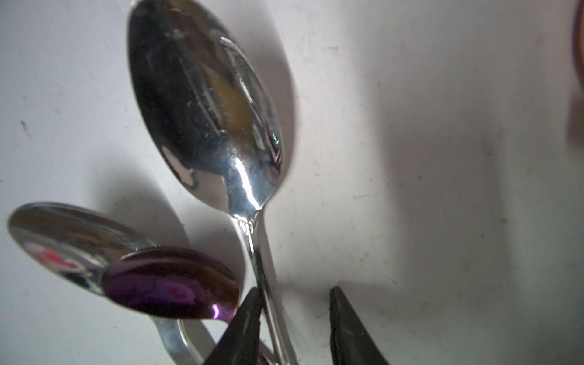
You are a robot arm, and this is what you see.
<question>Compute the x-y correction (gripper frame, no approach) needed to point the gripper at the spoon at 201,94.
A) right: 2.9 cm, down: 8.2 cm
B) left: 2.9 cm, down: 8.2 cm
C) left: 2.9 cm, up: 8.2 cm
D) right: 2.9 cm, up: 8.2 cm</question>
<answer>C</answer>
